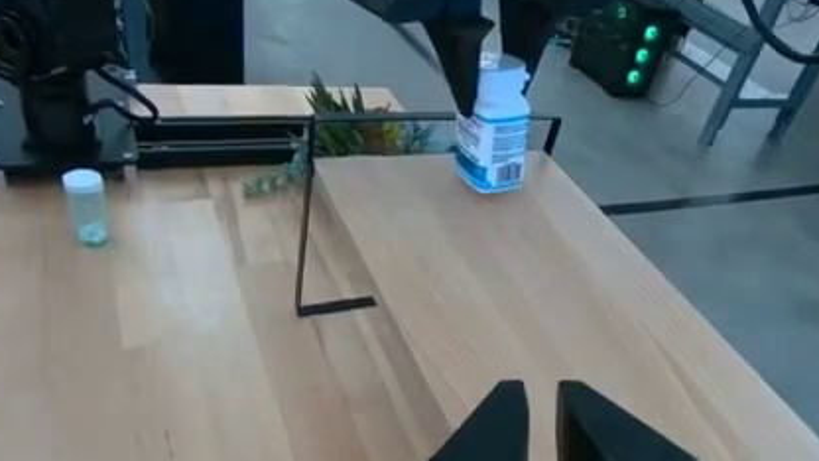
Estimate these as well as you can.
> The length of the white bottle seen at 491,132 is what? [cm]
9.1 cm
